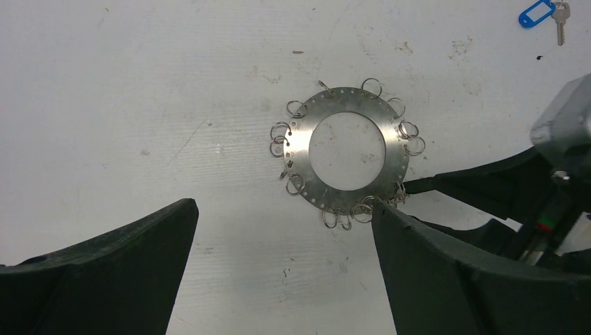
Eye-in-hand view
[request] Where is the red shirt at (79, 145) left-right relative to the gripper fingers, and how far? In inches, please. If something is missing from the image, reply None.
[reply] None
